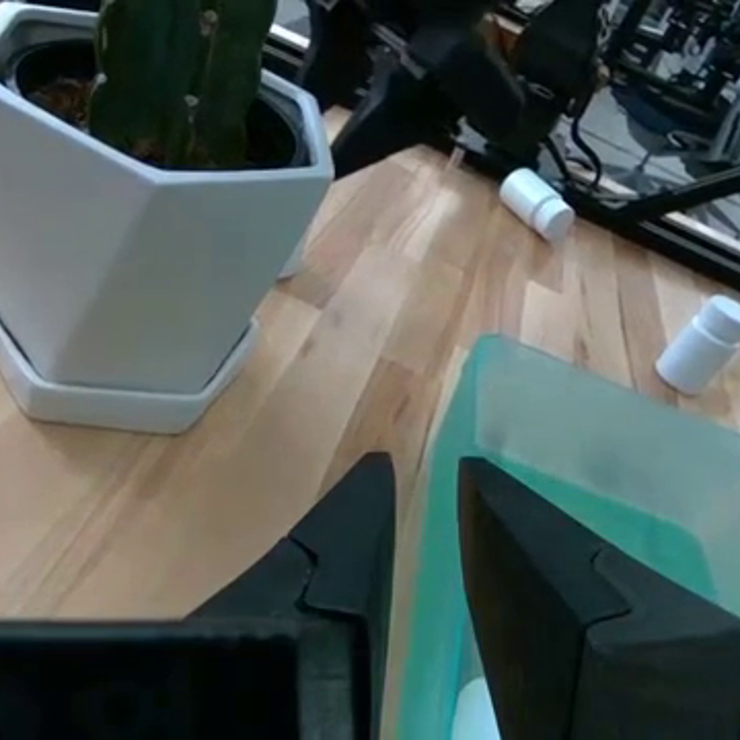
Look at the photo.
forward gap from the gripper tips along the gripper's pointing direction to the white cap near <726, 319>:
35.8 cm.
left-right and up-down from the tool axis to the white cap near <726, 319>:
Right: 23.9 cm, then down: 6.7 cm.
